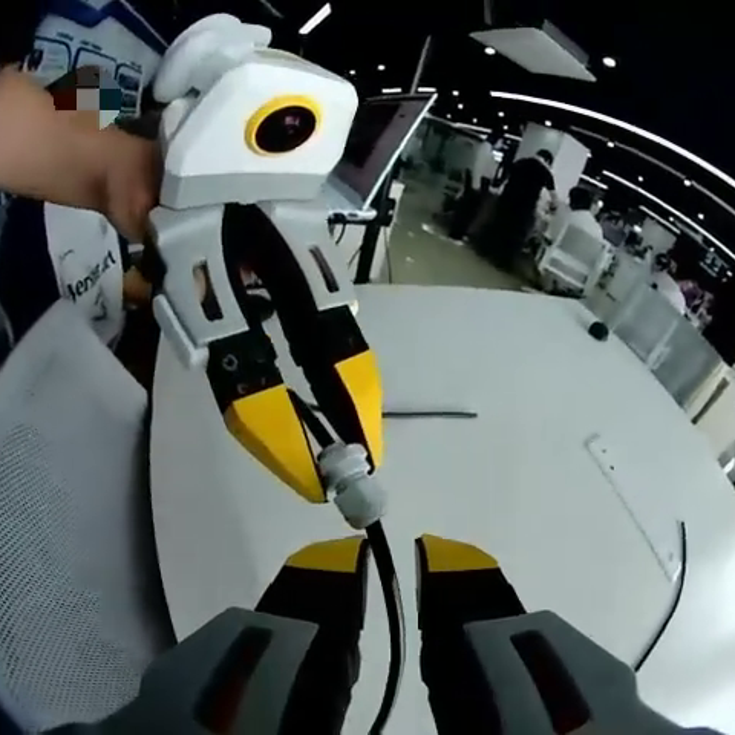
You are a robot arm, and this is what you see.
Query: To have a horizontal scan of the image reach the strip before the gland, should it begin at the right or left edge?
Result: Right.
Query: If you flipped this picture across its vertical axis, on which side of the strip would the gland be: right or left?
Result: Right.
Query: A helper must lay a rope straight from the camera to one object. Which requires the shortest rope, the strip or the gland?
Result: The gland.
